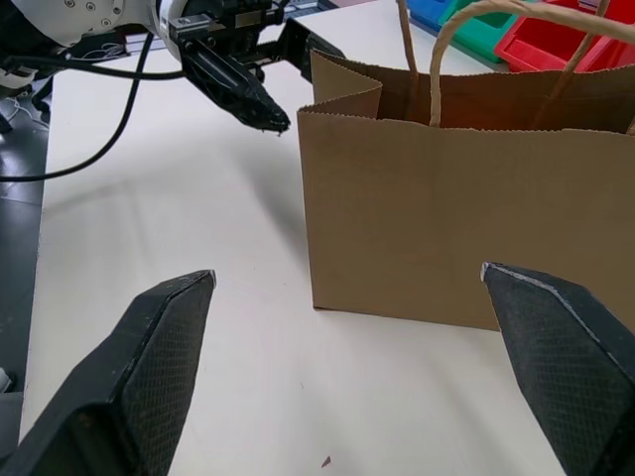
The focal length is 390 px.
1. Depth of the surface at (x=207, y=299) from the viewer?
9.9 centimeters.
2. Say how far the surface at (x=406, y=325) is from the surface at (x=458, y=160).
13.1 centimeters.
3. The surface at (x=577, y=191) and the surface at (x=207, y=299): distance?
15.8 centimeters.
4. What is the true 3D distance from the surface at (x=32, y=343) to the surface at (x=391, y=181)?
26.1 centimeters.
